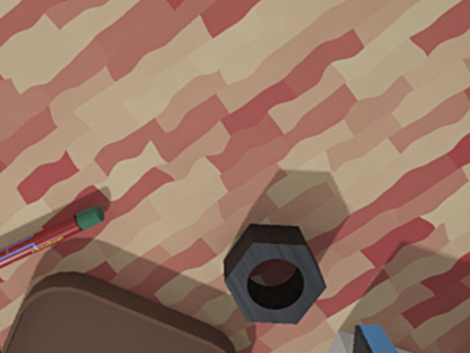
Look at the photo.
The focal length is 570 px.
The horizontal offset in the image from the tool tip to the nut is forty-three millimetres to the right.
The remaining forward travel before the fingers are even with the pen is ninety-two millimetres.
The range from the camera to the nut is two hundred fifty-eight millimetres.
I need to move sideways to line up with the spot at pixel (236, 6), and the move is twenty-three millimetres to the right.
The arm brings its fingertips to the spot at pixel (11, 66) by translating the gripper seventy-two millimetres to the left, sixty-eight millimetres up and ninety-nine millimetres forward.
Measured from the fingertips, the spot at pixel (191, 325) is one hundred five millimetres away.
